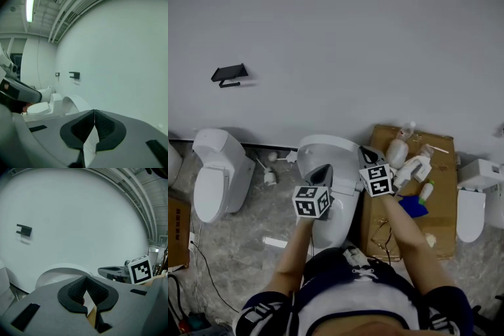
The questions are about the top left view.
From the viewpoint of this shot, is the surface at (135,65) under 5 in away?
No

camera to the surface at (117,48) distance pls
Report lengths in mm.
Roughly 353 mm

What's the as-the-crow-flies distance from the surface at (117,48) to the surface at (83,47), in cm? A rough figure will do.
Roughly 53 cm

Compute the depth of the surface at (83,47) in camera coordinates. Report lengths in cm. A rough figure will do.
Roughly 72 cm

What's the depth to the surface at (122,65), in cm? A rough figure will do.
Roughly 34 cm

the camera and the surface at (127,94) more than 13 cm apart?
Yes

